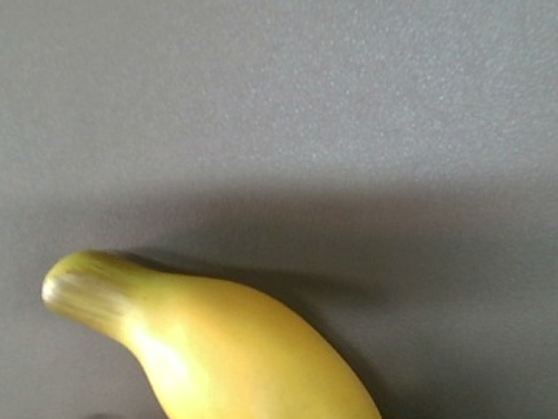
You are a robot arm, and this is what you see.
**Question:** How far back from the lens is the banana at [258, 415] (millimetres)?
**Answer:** Approx. 124 mm

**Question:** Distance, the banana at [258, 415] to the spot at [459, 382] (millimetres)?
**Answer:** Approx. 53 mm

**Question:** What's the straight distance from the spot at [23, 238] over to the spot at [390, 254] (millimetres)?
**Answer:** Approx. 94 mm

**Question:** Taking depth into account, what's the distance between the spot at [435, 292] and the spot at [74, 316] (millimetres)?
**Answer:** Approx. 88 mm

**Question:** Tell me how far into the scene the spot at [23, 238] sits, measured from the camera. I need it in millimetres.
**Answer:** Approx. 157 mm

